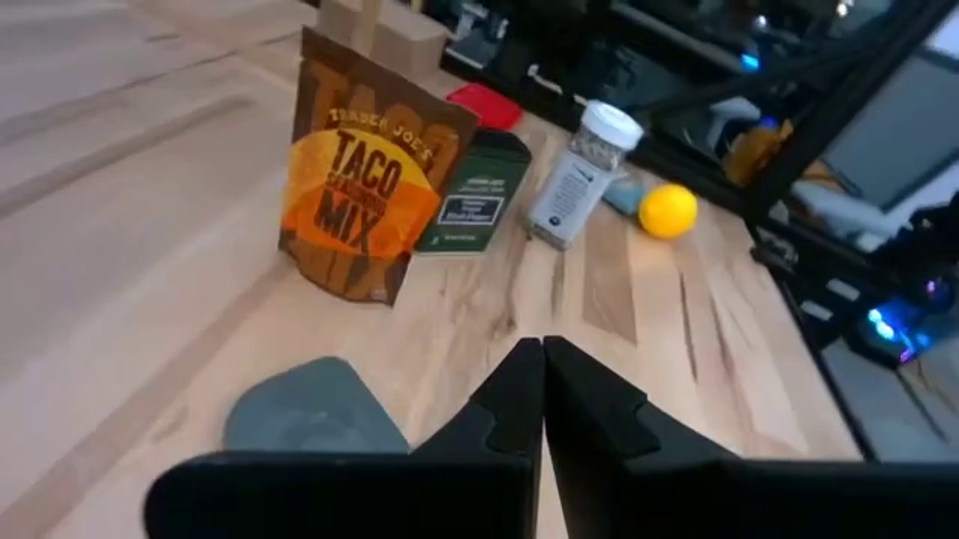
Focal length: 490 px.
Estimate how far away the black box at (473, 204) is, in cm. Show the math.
Actual size ~ 9.1 cm
Edges: (447, 253), (511, 133)
Size in pixels = sqrt((511 - 447)**2 + (253 - 133)**2) = 136 px
Distance = focal length * actual size / size in pixels = 490 * 9.1 / 136 = 32.8 cm
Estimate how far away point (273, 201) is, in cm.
31.2
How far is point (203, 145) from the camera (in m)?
0.327
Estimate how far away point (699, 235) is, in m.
0.547
